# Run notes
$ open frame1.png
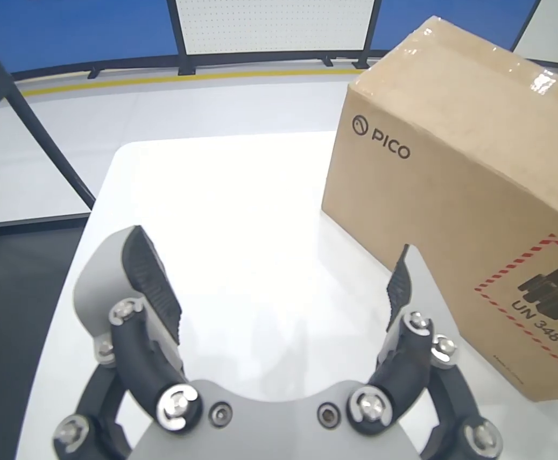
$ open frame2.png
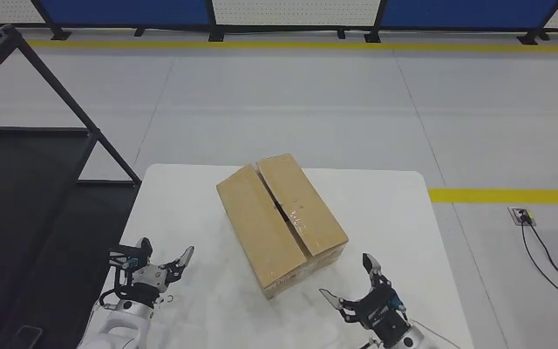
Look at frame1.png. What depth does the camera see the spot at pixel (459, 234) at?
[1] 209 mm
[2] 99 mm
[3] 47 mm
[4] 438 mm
[1]

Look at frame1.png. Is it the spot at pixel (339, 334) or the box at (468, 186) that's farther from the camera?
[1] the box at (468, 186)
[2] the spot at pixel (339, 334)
[2]

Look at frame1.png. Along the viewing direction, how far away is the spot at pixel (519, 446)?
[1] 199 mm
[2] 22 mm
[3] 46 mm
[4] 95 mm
[1]

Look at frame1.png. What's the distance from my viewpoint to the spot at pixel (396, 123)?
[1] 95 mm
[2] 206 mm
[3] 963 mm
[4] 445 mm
[2]

